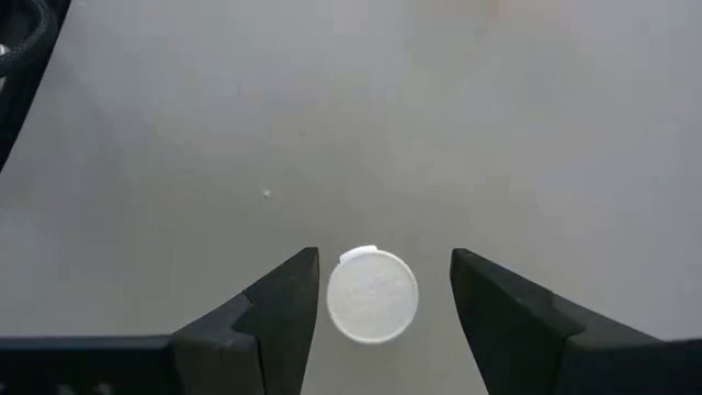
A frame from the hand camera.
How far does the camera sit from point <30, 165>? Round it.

0.17 meters

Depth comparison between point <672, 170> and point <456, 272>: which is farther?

point <672, 170>

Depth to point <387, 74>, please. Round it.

0.17 meters

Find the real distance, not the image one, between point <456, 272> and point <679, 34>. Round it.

0.19 meters

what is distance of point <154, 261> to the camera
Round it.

0.16 meters

